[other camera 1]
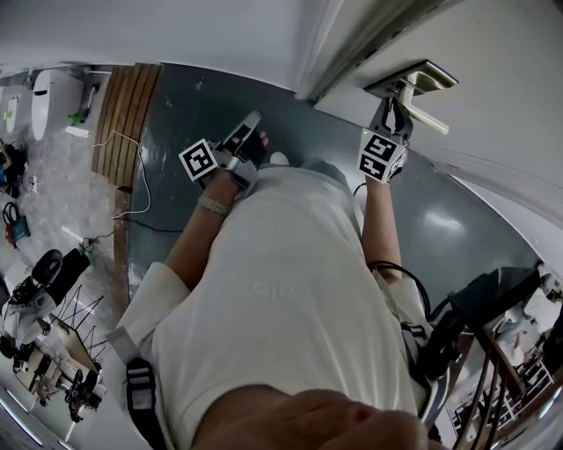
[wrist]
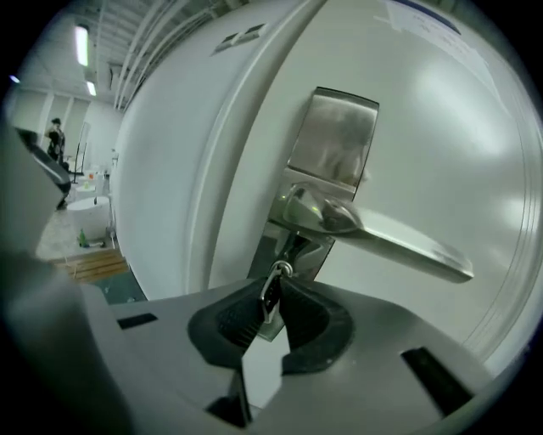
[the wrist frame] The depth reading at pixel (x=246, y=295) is 5.9 cm.
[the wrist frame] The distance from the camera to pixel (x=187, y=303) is 4.4 cm.
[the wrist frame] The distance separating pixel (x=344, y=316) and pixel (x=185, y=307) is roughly 6.4 cm.
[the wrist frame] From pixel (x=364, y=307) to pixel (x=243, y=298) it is 5.5 cm.
